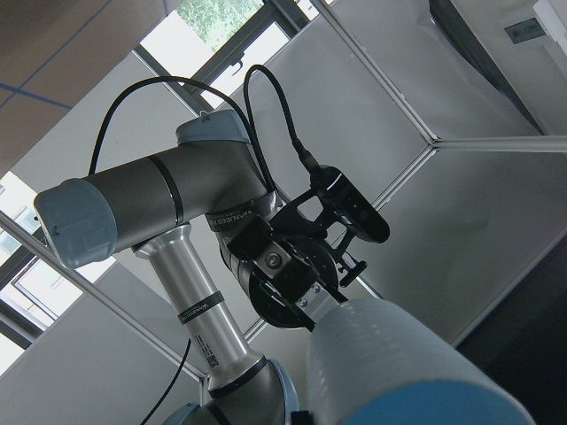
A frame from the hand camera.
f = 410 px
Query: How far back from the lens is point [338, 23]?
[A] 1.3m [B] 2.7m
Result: A
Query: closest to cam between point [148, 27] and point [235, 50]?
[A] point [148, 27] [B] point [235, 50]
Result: A
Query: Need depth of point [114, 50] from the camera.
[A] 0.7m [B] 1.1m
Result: B
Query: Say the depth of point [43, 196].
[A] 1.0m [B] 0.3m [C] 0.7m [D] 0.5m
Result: B
